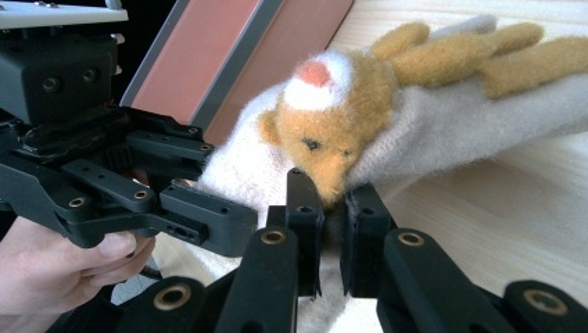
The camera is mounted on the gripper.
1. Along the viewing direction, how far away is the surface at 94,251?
14.5 cm
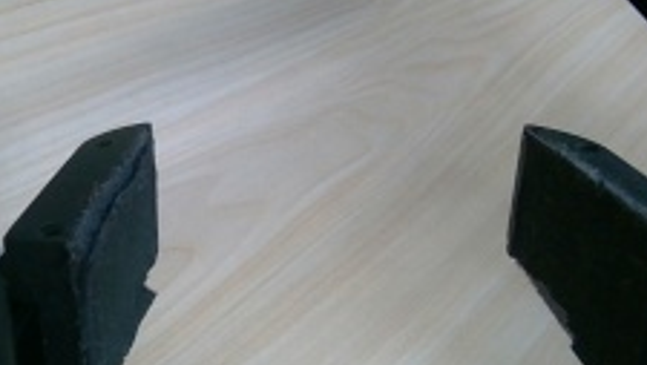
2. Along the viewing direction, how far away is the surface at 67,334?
7.0 cm
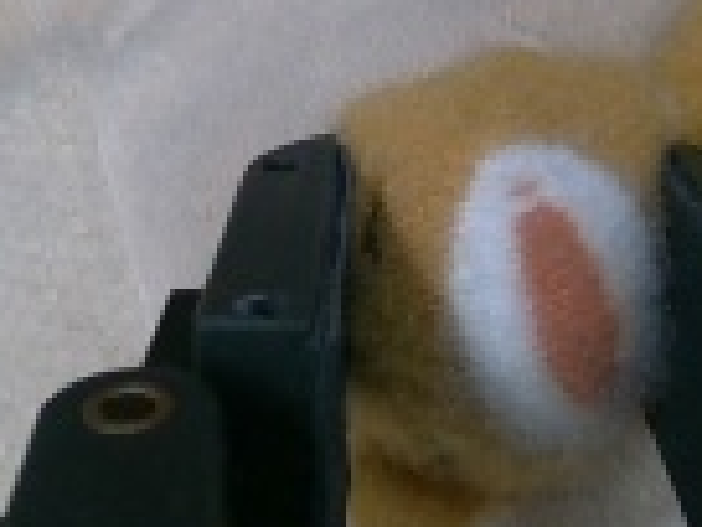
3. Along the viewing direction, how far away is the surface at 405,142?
8.7 cm
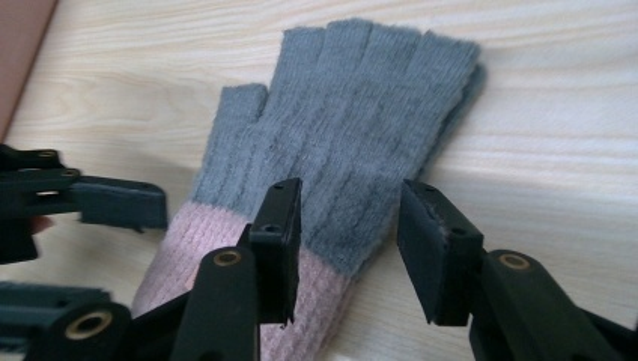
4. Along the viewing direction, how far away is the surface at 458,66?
13.1 cm
